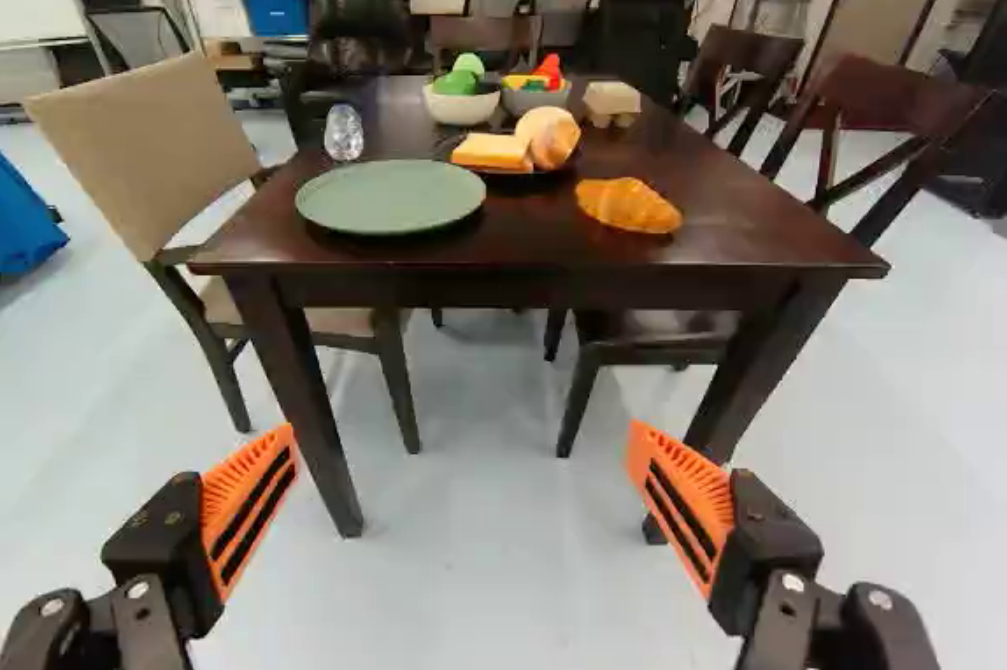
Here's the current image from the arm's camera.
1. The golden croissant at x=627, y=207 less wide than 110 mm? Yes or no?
yes
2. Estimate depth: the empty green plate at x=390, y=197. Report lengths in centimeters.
about 57.7 cm
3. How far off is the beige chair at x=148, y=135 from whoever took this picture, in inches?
about 29.5 in
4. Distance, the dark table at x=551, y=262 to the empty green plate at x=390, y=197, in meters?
about 0.256 m
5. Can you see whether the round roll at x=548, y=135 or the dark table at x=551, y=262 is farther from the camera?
the round roll
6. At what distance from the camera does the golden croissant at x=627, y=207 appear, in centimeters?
about 49.6 cm
